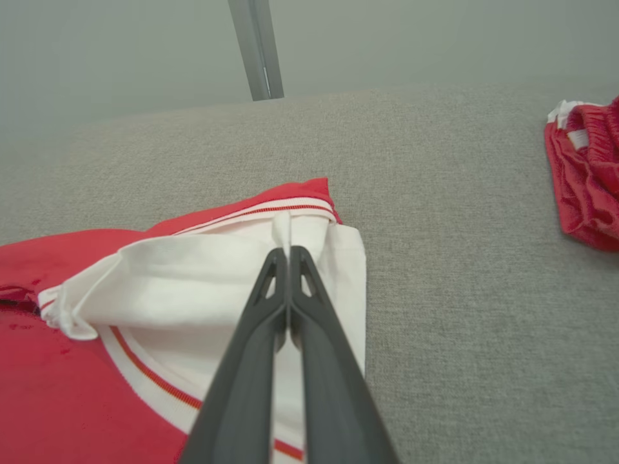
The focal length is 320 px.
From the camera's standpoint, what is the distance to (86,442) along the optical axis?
0.134m

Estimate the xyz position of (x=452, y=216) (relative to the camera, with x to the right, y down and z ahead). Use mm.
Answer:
(88, -10, 207)

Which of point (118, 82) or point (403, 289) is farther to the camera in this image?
point (118, 82)

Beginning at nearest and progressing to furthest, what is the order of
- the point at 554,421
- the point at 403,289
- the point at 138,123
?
1. the point at 554,421
2. the point at 403,289
3. the point at 138,123

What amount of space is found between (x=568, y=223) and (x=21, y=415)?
1.021 ft

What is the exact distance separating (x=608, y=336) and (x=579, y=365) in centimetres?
2.3

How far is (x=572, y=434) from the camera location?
5.11 inches

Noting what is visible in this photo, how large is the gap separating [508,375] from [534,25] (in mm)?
675

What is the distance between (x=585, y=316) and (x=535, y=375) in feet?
0.139

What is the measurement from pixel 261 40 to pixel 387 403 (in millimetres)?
687

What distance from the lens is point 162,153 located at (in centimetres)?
30.6

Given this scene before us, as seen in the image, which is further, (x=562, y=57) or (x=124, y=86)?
(x=124, y=86)

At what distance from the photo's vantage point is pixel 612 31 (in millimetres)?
565

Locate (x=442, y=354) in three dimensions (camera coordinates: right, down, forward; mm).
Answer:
(61, 56, 152)

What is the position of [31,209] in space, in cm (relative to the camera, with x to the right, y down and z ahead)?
(-25.7, -2.1, 26.6)

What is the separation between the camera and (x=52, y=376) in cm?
15.4

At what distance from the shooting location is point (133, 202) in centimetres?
25.0

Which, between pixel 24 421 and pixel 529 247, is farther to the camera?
pixel 529 247

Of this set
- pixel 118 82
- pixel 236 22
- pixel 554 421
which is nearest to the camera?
pixel 554 421

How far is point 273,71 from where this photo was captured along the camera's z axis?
2.210 feet

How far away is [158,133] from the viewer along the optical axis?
1.148 ft

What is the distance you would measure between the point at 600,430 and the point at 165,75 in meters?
0.821

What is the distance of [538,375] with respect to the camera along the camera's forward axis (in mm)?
144
